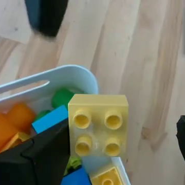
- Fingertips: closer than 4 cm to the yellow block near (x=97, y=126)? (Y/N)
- Y
